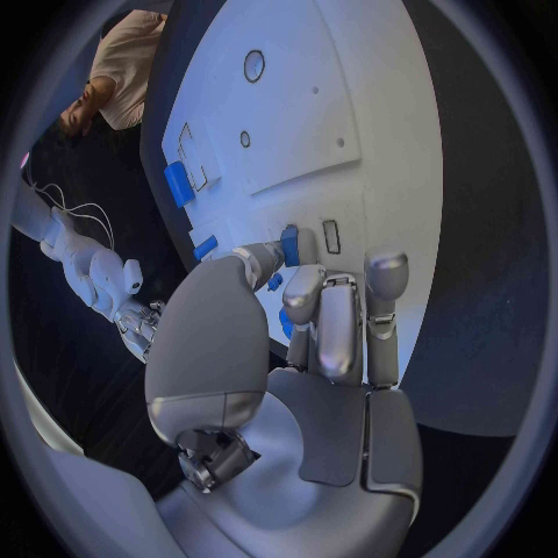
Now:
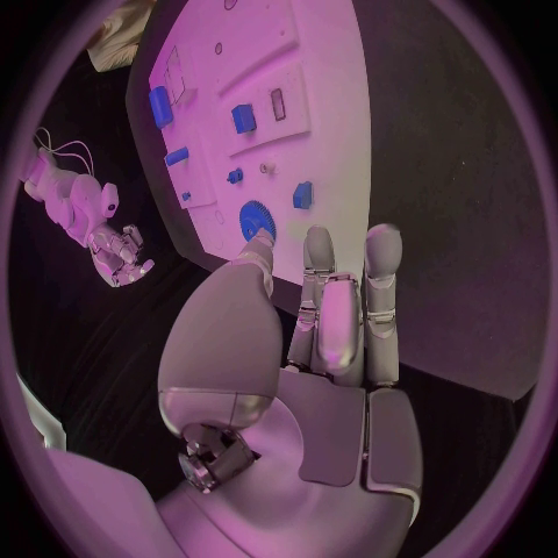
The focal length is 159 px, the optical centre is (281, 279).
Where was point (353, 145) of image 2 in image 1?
[411, 291]
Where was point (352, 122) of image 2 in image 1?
[415, 270]
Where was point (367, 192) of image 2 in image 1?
[417, 327]
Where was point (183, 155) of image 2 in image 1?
[212, 244]
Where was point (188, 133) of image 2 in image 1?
[215, 219]
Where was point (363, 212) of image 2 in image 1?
[409, 340]
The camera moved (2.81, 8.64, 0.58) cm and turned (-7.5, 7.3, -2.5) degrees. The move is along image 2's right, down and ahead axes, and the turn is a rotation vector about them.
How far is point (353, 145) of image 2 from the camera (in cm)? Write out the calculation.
In image 1: (411, 291)
Lens distortion: too large to triangulate
Depth by eye: about 10.6 cm
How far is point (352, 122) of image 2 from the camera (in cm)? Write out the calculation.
In image 1: (415, 270)
Lens distortion: too large to triangulate
Depth by eye: about 9.6 cm
